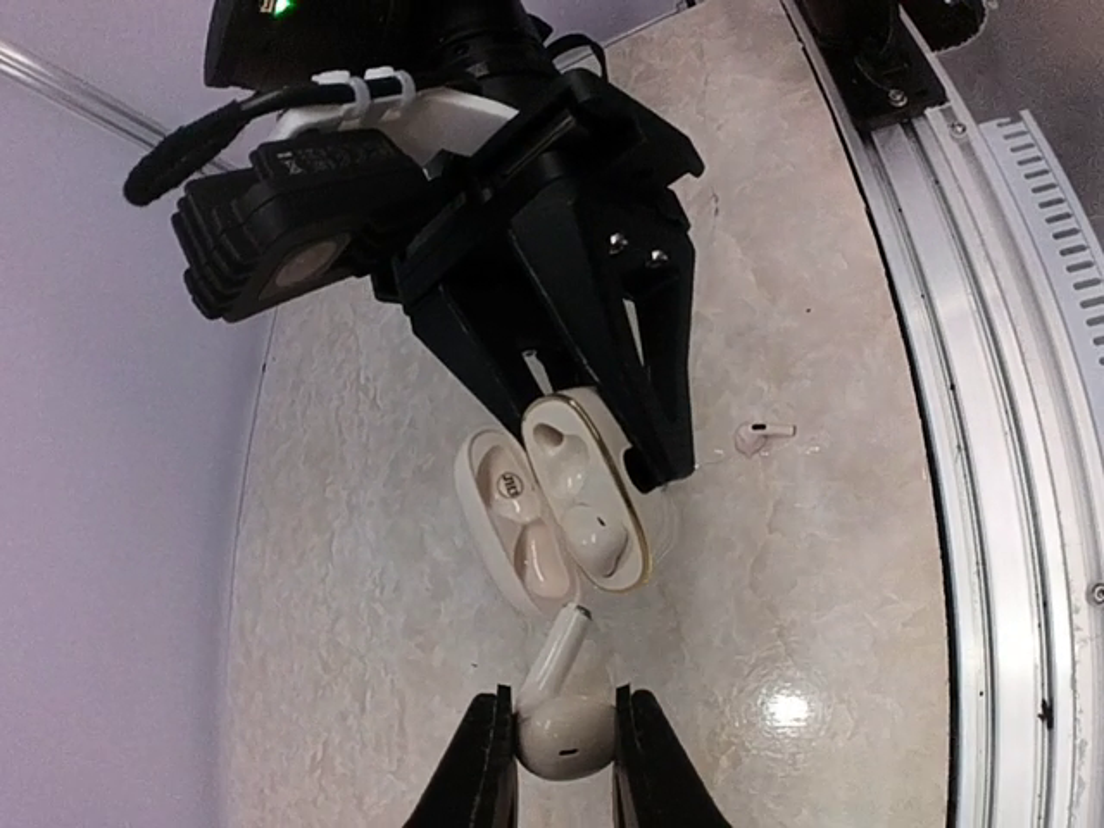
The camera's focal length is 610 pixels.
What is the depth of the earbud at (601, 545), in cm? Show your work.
Real size ≈ 1.6 cm
Edges: (563, 526), (622, 556)
Size in the image = √((622 - 563)² + (556 - 526)²) = 66 px
Depth = focal length × real size / size in the image = 610 × 1.6 / 66 = 14.8 cm
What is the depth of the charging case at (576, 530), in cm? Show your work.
Real size ≈ 4.7 cm
Edges: (521, 428), (609, 592)
Size in the image = √((609 - 521)² + (592 - 428)²) = 186 px
Depth = focal length × real size / size in the image = 610 × 4.7 / 186 = 15.4 cm
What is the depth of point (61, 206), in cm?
55.2
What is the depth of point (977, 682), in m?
0.218
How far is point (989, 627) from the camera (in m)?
0.224
